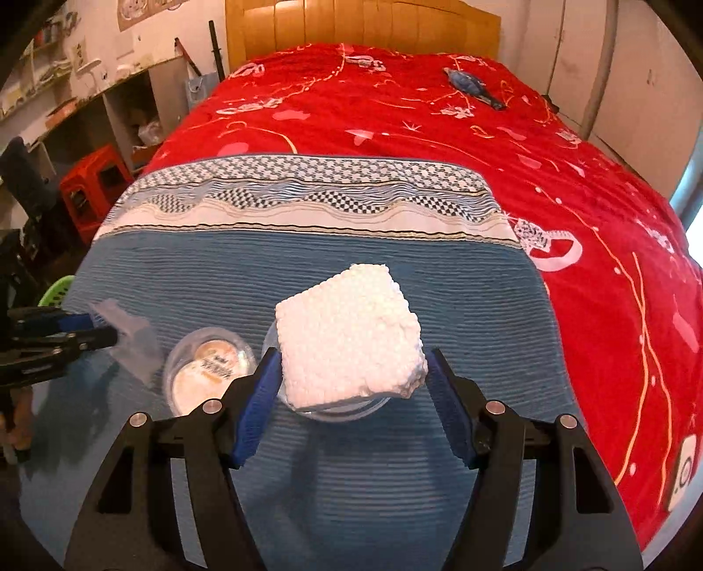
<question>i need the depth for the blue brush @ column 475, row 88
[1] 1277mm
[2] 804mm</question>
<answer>[2] 804mm</answer>
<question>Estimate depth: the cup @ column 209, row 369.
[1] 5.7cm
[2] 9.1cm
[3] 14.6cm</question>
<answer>[3] 14.6cm</answer>
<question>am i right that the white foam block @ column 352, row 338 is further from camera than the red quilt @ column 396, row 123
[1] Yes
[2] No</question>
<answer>[2] No</answer>
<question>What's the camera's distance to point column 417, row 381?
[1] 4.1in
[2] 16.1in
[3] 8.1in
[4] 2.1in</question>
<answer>[1] 4.1in</answer>
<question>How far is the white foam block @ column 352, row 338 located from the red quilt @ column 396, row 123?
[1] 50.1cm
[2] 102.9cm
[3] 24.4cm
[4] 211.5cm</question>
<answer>[1] 50.1cm</answer>
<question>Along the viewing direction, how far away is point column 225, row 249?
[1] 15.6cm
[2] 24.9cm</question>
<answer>[2] 24.9cm</answer>
